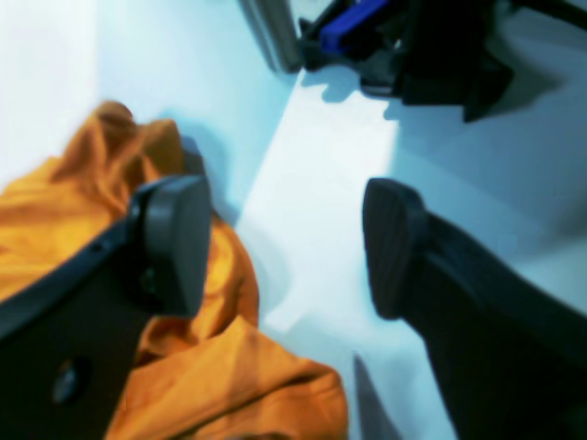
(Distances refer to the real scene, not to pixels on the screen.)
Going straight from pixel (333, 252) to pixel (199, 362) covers 110 mm.
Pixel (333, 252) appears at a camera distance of 234 mm.
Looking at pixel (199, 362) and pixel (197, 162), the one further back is pixel (197, 162).
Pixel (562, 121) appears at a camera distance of 222 mm.
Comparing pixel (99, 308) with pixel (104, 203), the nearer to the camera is pixel (99, 308).
